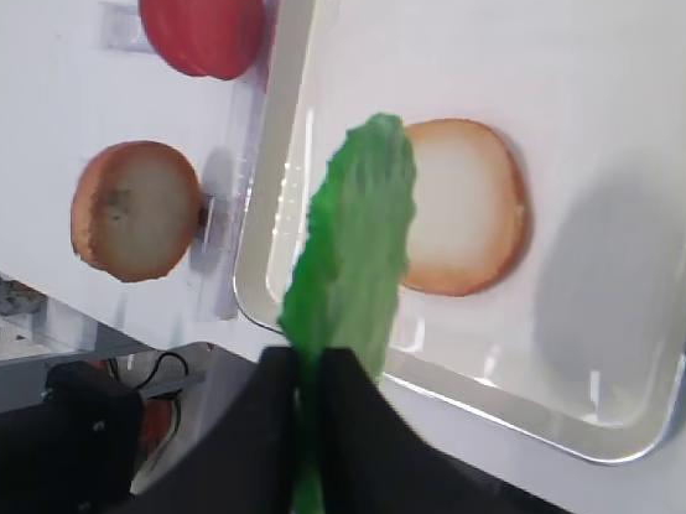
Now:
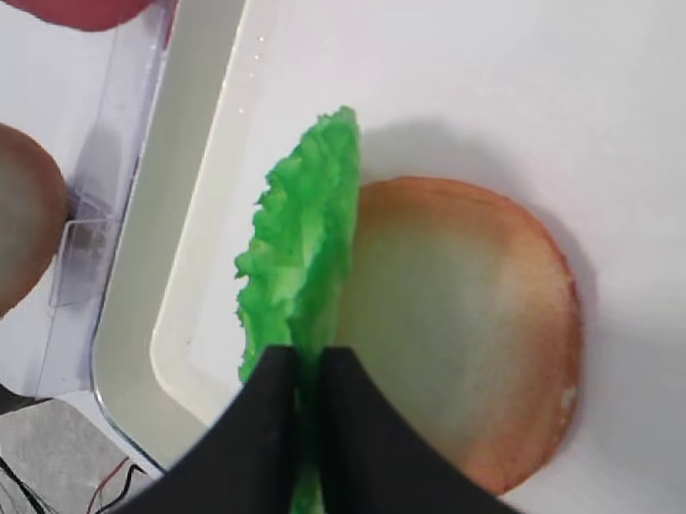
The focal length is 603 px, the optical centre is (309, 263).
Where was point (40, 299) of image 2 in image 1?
[180, 273]
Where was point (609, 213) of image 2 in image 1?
[525, 116]
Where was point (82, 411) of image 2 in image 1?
[216, 343]
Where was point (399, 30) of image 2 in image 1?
[399, 51]
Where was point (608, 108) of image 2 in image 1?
[514, 65]
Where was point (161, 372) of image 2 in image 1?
[274, 294]
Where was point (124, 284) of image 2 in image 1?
[249, 232]
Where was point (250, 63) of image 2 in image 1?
[314, 88]
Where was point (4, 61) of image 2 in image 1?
[143, 125]
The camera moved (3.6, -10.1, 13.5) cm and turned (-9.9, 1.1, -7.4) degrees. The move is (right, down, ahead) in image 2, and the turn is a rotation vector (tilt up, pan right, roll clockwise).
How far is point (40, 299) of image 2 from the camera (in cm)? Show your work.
Same point in image 1: (180, 273)
Lens distortion: small
Corrected for the turn = (180, 273) rotated by (9.9, -1.1, 7.4) degrees = (172, 150)
Shift in y = 150 − 299 = -149 px
Pixels from centre = 150 − 263 = -113 px
Depth = (focal length × move down − pixels from centre × move ahead) ÷ shift = (603 × (-10.1) − (-113) × 13.5) ÷ (-149) = (-6090.3 − (-1525.5)) ÷ (-149) = -4564.8 ÷ (-149) = 30.6 cm
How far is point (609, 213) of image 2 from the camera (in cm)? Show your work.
Same point in image 1: (525, 116)
Lens distortion: small
Corrected for the turn = (525, 116) rotated by (9.9, -1.1, 7.4) degrees = (548, 32)
Shift in y = 32 − 213 = -181 px
Pixels from centre = 32 − 263 = -231 px
Depth = (focal length × move down − pixels from centre × move ahead) ÷ shift = (603 × (-10.1) − (-231) × 13.5) ÷ (-181) = (-6090.3 − (-3118.5)) ÷ (-181) = -2971.8 ÷ (-181) = 16.4 cm
